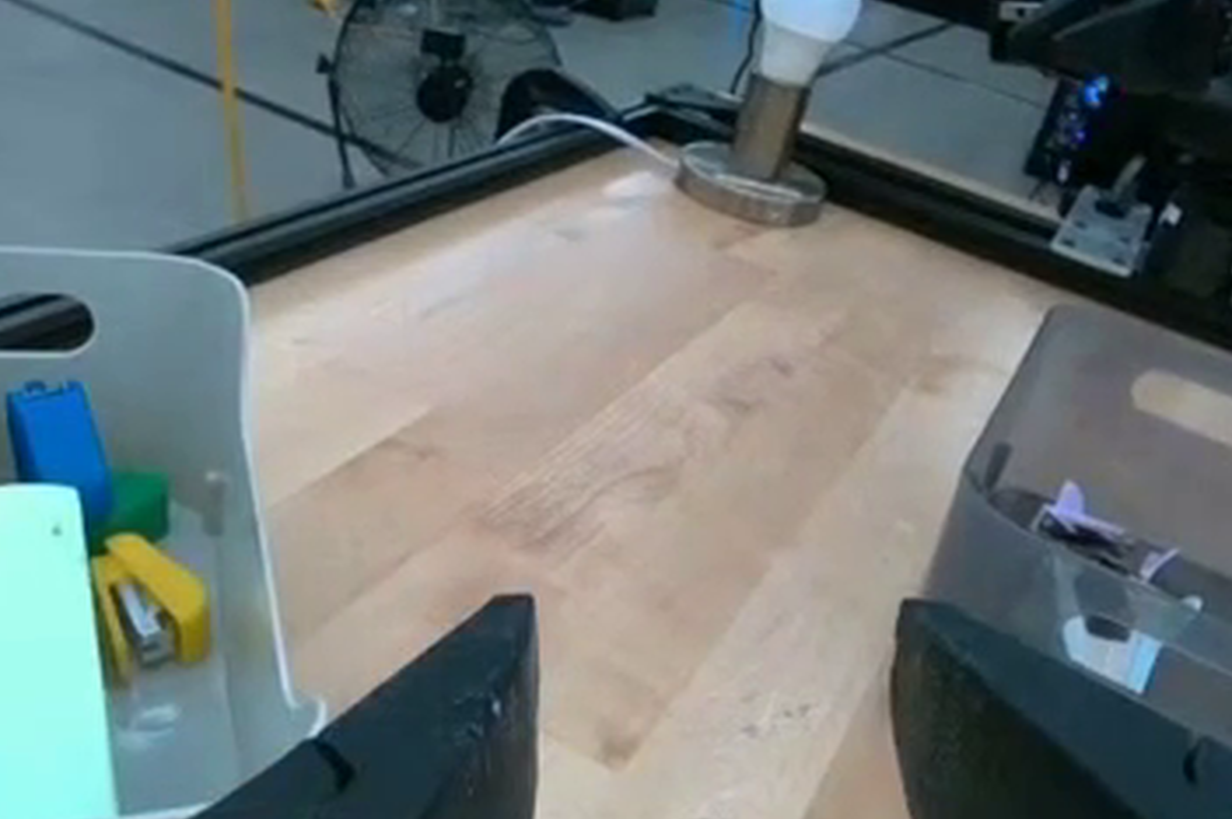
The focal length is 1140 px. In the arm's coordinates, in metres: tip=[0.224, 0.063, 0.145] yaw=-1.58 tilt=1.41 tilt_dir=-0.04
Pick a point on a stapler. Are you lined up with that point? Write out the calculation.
Stapler: pixel (22, 656)
Where the gripper would land if lowered vertically: below the picture
Offset right in the picture ≈ -0.107 m
Offset up in the picture ≈ 0.088 m
Picture right, in the arm's axes = (cos(yaw), sin(yaw)) = (cos(-1.58), sin(-1.58)) = (-0.009, -1.000)
Picture up, in the arm's axes = (-sin(yaw), cos(yaw)) = (1.000, -0.009)
Move = offset right × picture right + offset up × picture up = -0.107 × (-0.009, -1.000) + 0.088 × (1.000, -0.009) = (0.089, 0.106) m
New position = tip + move = (0.224, 0.063) + (0.089, 0.106) = (0.313, 0.169) m
Distance to move = √(0.089² + 0.106²) = 0.138 m
Lined up (within 0.02 m)? 0.138 ≥ 0.02, so no
